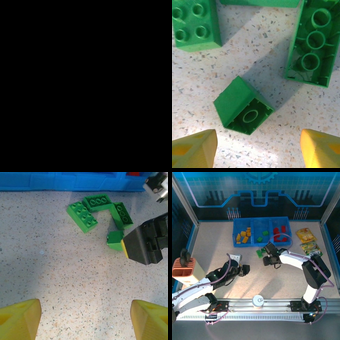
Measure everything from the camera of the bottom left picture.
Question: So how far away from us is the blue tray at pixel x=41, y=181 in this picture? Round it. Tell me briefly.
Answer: 9 inches from the camera.

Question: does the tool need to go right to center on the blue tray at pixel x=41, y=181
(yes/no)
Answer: no

